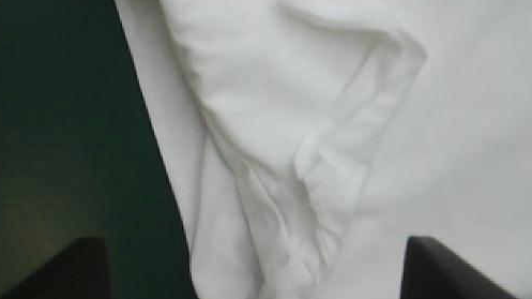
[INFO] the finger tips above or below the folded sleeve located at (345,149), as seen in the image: below
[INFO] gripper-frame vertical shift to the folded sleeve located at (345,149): 4 centimetres down
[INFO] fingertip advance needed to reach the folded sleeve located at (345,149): 16 centimetres
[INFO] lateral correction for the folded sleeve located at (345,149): right
